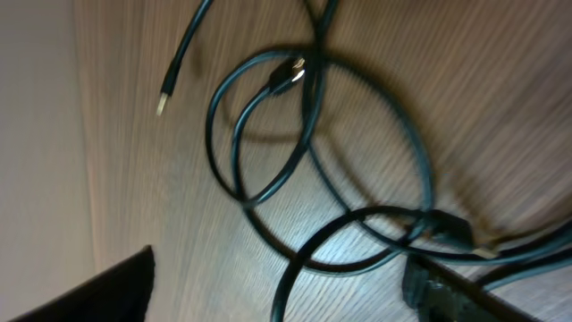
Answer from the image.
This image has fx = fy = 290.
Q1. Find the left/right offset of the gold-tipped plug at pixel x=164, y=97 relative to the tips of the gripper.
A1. 11 centimeters left

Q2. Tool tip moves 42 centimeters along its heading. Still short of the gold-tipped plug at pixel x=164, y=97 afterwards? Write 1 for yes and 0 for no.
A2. 0

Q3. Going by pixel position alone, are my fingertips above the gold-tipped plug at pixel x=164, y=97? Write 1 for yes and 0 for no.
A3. 0

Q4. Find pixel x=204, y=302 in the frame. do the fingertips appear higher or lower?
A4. higher

